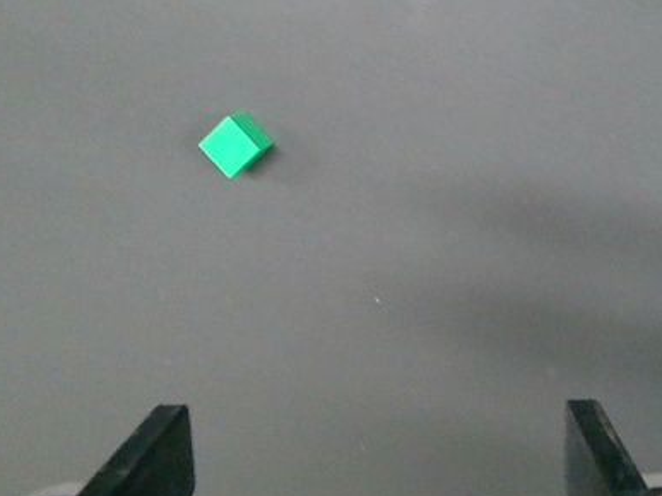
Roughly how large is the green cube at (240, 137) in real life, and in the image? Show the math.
Real size ≈ 4.6 cm
Edges: (214, 162), (256, 124)
Size in pixels = √((256 − 214)² + (162 − 124)²) = 57 px
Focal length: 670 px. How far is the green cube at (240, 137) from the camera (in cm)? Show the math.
Distance from the camera = focal length × real size ÷ size in pixels = 670 × 4.6 ÷ 57 = 54.1 cm
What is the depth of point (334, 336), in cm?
56.7
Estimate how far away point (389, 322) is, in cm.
56.1
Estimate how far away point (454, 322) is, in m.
0.558
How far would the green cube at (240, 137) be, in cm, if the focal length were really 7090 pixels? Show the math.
Distance from the camera = focal length × real size ÷ size in pixels = 7090 × 4.6 ÷ 57 = 572.2 cm
